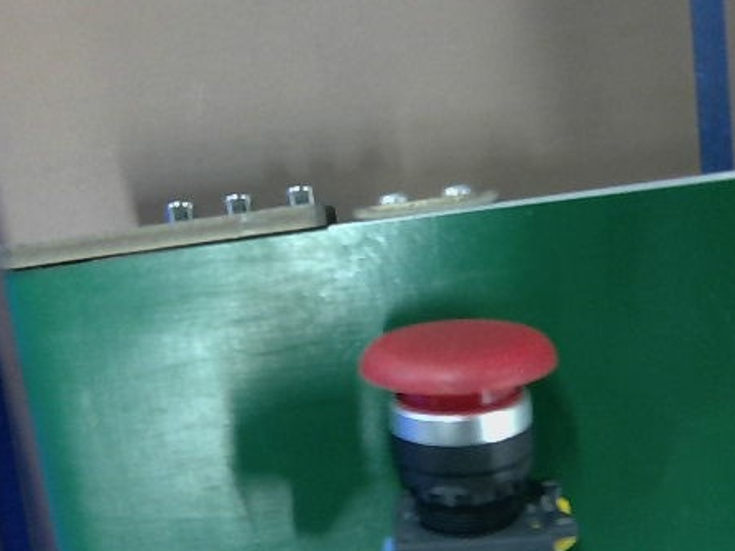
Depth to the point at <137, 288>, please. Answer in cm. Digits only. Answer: 17.7
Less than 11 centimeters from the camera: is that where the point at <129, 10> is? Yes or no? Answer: No.
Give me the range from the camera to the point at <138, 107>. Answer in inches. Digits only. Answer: 9.6
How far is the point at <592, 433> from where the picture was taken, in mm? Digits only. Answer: 173
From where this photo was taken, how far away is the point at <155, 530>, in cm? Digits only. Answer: 18.2
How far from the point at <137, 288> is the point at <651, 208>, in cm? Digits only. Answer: 11.7
